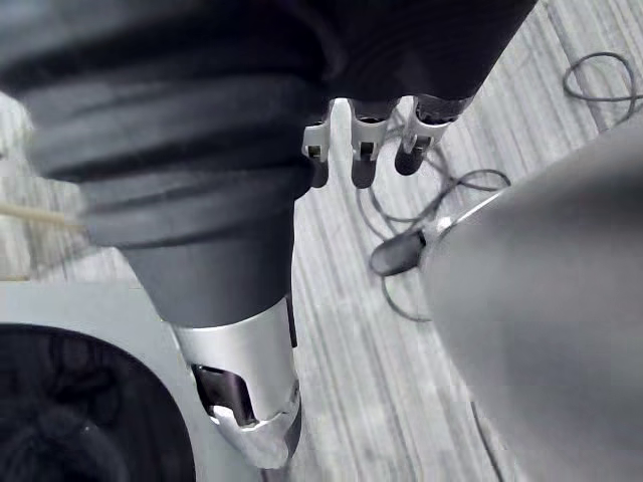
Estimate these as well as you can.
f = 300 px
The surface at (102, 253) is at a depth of 869 millimetres.
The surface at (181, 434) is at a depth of 493 millimetres.
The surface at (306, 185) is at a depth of 62 millimetres.
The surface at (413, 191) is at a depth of 610 millimetres.
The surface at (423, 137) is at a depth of 149 millimetres.
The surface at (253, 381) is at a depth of 62 millimetres.
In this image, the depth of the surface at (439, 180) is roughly 595 millimetres.
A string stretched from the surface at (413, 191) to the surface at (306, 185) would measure 595 millimetres.
